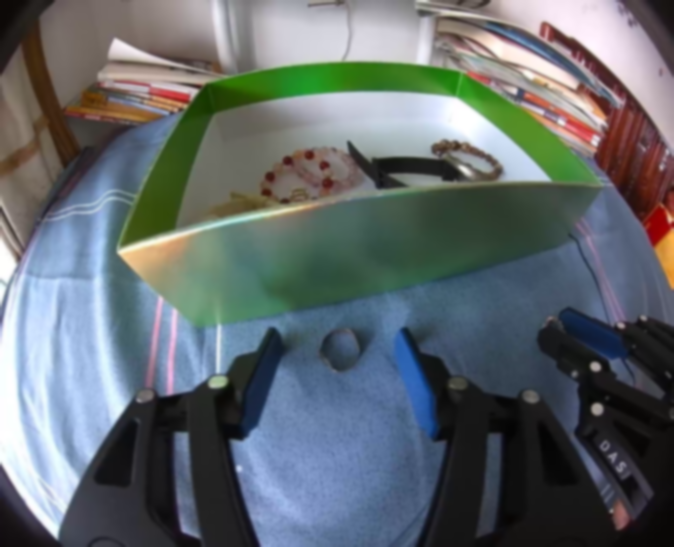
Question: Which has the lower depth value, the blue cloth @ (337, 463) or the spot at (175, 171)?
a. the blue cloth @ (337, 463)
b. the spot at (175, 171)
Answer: a.

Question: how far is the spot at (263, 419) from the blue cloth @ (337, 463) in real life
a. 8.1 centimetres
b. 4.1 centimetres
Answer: b.

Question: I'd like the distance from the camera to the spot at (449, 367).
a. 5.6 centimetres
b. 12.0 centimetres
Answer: b.

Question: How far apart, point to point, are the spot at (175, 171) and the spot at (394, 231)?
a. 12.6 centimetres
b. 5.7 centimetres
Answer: a.

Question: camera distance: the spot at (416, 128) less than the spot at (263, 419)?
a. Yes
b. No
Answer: b.

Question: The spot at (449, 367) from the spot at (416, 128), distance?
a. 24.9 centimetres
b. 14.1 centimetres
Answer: a.

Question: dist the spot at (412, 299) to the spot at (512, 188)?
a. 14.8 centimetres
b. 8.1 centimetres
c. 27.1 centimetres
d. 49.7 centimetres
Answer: b.

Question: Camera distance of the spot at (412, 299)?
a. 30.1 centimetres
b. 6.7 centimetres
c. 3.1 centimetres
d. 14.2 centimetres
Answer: d.

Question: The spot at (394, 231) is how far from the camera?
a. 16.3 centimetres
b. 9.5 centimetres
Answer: b.

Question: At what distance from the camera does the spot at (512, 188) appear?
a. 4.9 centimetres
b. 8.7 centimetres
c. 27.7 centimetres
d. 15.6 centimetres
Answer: b.

